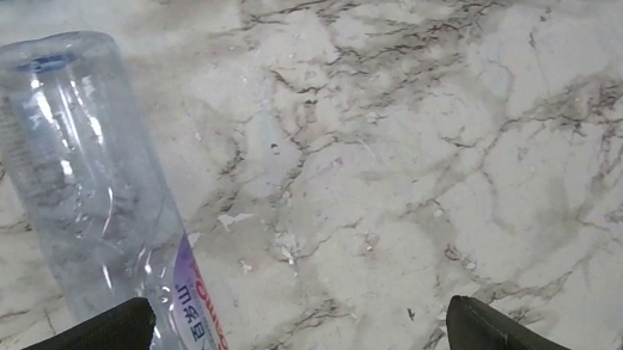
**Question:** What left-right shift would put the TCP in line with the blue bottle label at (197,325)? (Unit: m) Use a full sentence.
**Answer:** For the fingers to line up with the blue bottle label at (197,325), the hand should shift 0.045 meters to the left.

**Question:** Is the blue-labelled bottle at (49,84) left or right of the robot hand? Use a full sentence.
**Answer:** For alignment with the blue-labelled bottle at (49,84), the direction of travel is left.

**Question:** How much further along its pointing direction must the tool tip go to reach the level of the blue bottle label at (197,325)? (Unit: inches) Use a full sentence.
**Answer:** The remaining forward travel before the fingers are even with the blue bottle label at (197,325) is 1.2 inches.

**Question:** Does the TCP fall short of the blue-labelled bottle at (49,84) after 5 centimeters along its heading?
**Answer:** Yes.

